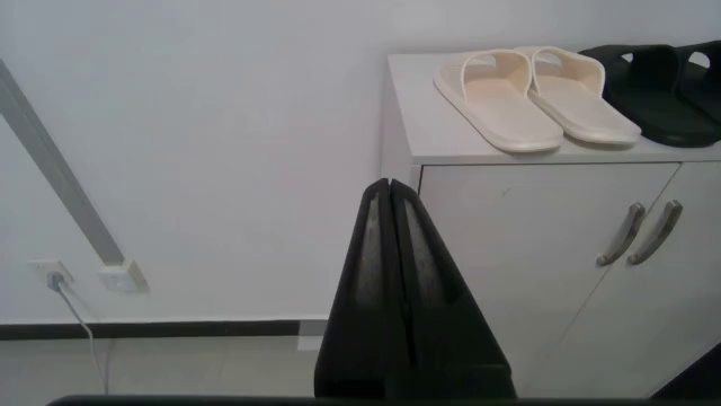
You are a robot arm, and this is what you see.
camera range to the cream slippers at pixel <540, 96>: 32.4 cm.
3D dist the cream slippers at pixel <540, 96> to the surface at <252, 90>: 34.7 cm.
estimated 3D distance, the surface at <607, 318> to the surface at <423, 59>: 38.6 cm.
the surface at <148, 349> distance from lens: 81.4 cm.
